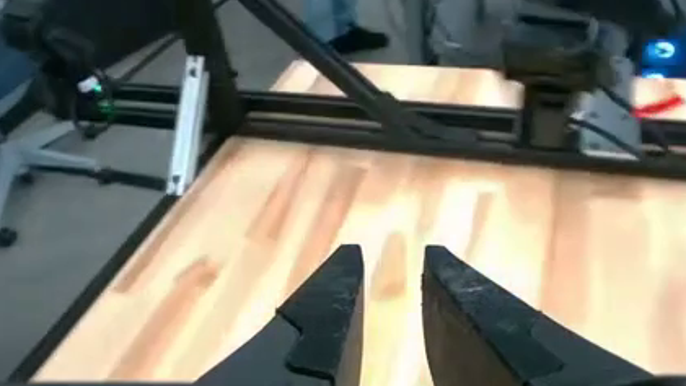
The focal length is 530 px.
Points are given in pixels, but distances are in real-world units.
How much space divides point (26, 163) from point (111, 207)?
1.762 meters

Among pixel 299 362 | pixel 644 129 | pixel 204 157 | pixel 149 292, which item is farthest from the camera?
pixel 204 157

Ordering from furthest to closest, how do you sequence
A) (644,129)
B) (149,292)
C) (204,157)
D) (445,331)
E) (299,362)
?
(204,157) → (644,129) → (149,292) → (445,331) → (299,362)

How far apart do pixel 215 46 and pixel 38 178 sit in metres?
1.797

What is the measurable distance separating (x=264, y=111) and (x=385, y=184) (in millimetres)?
208

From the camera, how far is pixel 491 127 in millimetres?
594

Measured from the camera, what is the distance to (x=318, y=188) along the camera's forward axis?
57.7 cm

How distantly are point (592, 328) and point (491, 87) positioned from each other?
0.369 metres

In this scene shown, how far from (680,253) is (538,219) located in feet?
0.387

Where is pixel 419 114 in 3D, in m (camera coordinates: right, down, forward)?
(0.091, -0.093, 0.631)

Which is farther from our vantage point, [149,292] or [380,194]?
[380,194]

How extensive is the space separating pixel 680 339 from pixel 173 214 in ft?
1.568

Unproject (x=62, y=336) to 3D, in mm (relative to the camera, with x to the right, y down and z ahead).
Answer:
(-245, 125, 468)

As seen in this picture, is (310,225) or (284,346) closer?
(284,346)

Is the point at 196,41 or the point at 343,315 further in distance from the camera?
the point at 196,41

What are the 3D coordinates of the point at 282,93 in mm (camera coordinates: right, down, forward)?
(-78, -129, 690)

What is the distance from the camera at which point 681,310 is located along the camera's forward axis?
0.400 metres

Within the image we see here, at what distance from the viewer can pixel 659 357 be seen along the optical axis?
374mm

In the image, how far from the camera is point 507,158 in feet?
1.828

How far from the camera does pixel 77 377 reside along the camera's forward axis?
0.434 meters

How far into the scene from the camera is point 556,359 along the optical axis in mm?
64

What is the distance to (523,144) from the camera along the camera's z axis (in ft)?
1.760

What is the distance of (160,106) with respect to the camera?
2.385 feet
